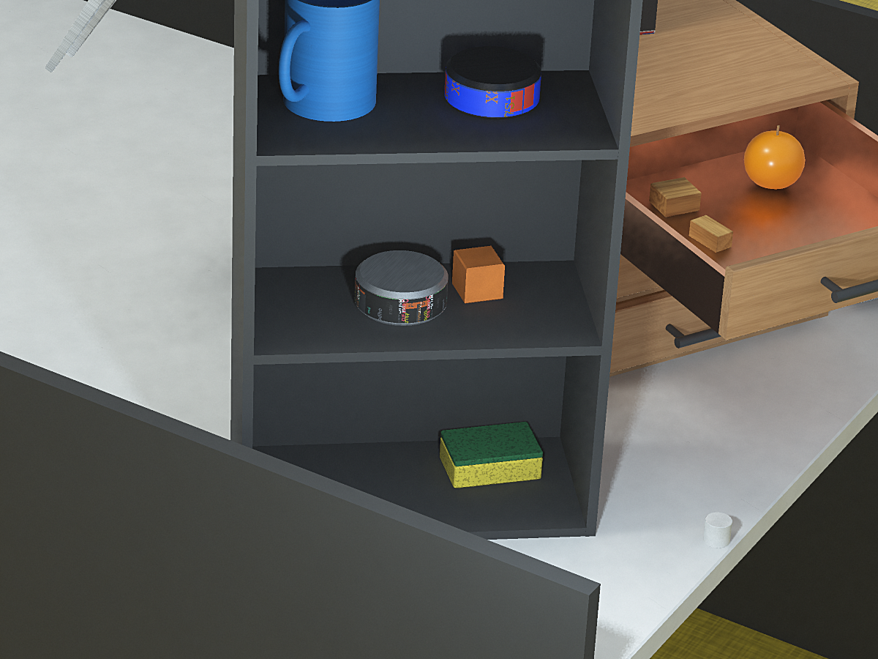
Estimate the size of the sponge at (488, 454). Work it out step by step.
Real span ≈ 9.5 cm
Edge pixels: (441, 460), (540, 449)
Span in the image = √((540 - 441)² + (460 - 449)²) = 100 px
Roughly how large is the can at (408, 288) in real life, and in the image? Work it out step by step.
Real span ≈ 8.4 cm
Edge pixels: (355, 288), (447, 288)
Span in the image = 447 - 355 = 92 px
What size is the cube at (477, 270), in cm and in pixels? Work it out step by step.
Real span ≈ 5.0 cm
Edge pixels: (475, 247), (481, 301)
Span in the image = √((481 - 475)² + (301 - 247)²) = 54 px
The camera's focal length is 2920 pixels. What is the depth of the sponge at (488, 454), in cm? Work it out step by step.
Distance from the camera = focal length · real span / span in the image = 2920 · 9.5 / 100 = 277.4 cm
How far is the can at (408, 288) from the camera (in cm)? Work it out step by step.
Distance from the camera = focal length · real span / span in the image = 2920 · 8.4 / 92 = 266.6 cm
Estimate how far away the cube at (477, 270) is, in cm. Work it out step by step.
Distance from the camera = focal length · real span / span in the image = 2920 · 5.0 / 54 = 270.4 cm
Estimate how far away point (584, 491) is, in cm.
274.4
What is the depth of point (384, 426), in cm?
283.9
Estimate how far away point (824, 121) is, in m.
2.990
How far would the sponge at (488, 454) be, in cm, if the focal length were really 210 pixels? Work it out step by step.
Distance from the camera = focal length · real span / span in the image = 210 · 9.5 / 100 = 19.9 cm
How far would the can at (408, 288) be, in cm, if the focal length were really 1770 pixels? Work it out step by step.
Distance from the camera = focal length · real span / span in the image = 1770 · 8.4 / 92 = 161.6 cm
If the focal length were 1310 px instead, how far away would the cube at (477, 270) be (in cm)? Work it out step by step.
Distance from the camera = focal length · real span / span in the image = 1310 · 5.0 / 54 = 121.3 cm
